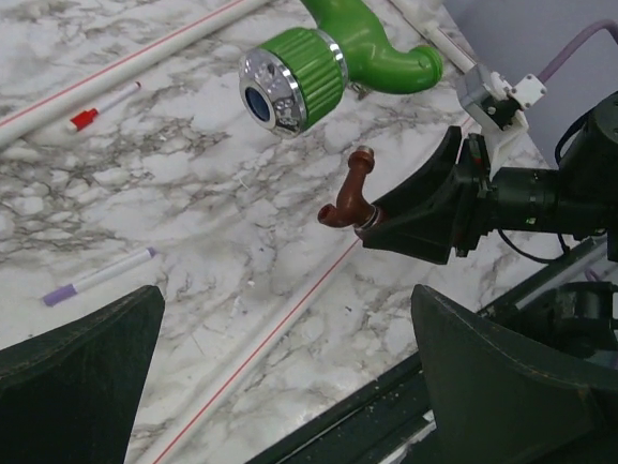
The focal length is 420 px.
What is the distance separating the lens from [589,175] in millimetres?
316

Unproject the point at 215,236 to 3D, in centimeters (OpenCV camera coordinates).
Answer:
(-11.6, 0.5, 52.4)

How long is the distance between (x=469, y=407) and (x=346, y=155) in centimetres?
56.3

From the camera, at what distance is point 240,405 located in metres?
0.463

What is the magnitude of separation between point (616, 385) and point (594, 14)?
0.845m

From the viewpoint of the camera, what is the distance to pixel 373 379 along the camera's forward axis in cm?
52.7

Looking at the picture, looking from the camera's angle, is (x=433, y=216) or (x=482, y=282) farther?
(x=482, y=282)

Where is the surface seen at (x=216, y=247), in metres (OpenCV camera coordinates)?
(-0.114, 0.019, 0.520)

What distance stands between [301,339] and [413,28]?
0.627 meters

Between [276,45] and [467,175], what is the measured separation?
0.718ft

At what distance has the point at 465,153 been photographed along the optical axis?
355mm

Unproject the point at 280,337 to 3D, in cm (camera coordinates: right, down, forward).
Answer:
(-3.4, 12.3, 49.0)

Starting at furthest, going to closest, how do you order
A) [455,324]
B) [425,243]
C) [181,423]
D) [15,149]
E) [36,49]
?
[36,49] > [15,149] > [181,423] > [425,243] > [455,324]

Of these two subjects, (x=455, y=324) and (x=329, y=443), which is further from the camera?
(x=329, y=443)

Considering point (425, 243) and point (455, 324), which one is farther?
point (425, 243)

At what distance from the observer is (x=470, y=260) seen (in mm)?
647

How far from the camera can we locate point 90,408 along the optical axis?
0.098 metres

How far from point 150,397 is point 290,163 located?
13.67 inches

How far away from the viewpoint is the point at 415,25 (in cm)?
79.5

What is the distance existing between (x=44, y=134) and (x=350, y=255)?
40.8 cm

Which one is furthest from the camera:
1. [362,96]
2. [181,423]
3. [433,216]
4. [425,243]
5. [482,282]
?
[362,96]

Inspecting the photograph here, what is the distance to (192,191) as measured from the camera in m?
0.535

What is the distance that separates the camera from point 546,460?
67 mm
